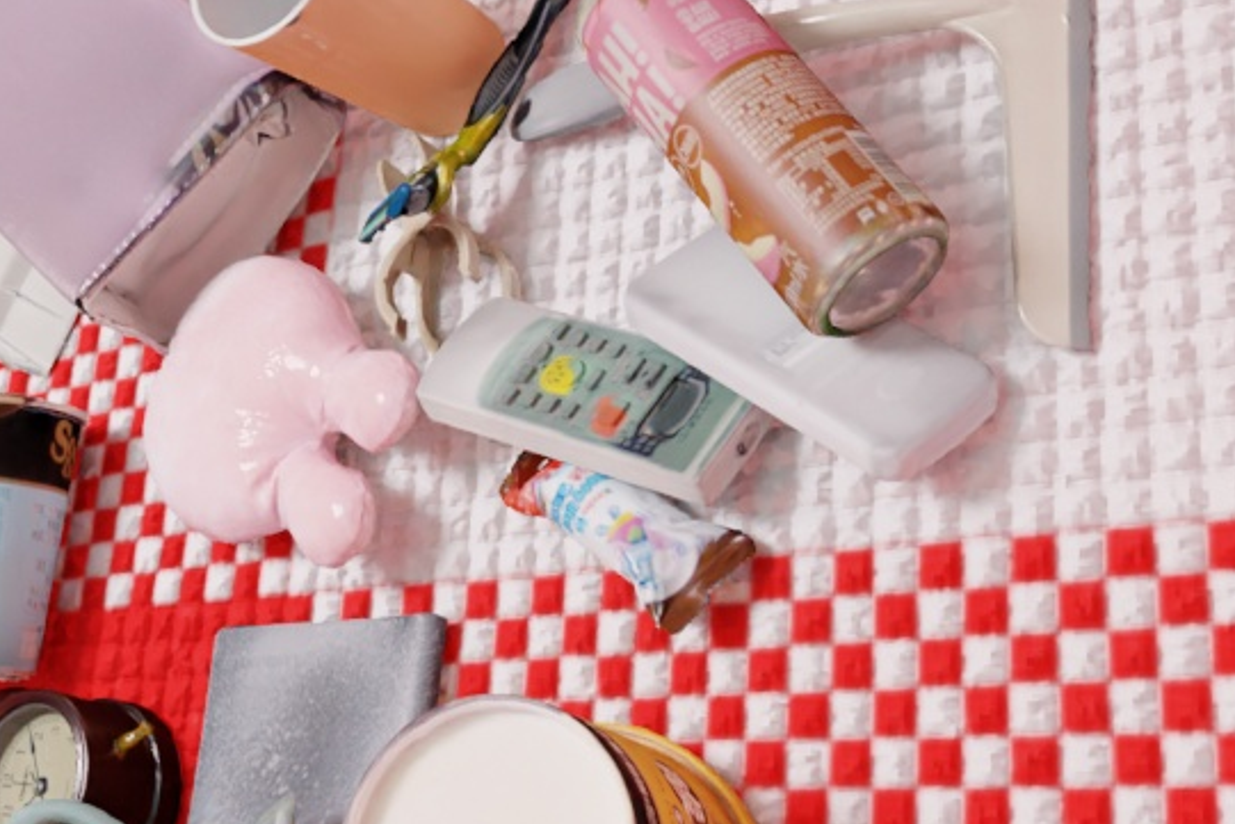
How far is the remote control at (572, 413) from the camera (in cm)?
76.0
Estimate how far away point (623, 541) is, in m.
0.73
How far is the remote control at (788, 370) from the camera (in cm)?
71.4
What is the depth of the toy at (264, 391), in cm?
85.2
